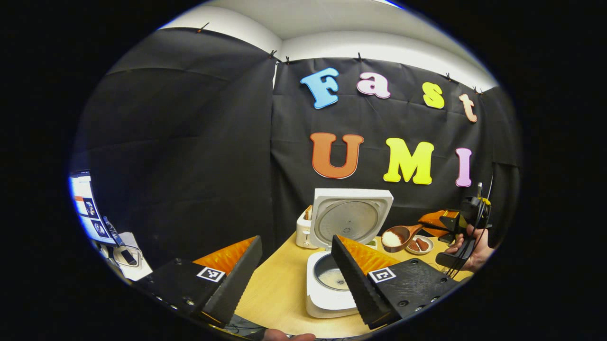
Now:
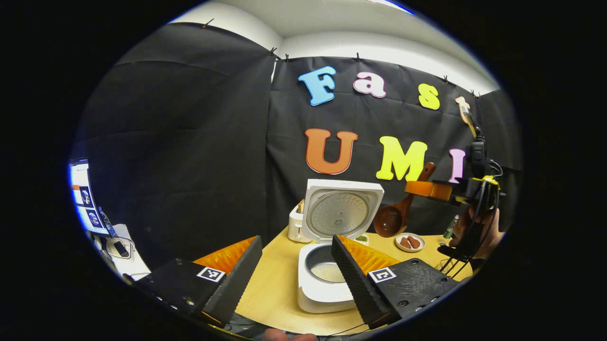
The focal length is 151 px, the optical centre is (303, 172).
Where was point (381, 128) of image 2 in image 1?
[386, 129]
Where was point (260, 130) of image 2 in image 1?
[264, 135]
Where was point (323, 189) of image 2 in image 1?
[331, 199]
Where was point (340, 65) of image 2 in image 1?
[342, 66]
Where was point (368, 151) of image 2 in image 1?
[375, 154]
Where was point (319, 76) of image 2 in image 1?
[322, 79]
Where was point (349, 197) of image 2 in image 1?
[357, 205]
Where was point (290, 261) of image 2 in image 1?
[298, 268]
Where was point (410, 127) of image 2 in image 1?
[416, 128]
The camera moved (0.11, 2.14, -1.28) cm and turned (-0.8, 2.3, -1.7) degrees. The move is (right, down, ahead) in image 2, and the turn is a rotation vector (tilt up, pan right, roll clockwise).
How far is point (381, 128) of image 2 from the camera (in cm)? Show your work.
In image 1: (386, 129)
Lens distortion: too large to triangulate
Estimated depth ≈ 79.4 cm
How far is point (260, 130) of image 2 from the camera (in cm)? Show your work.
In image 1: (264, 135)
Lens distortion: too large to triangulate
Estimated depth ≈ 88.0 cm
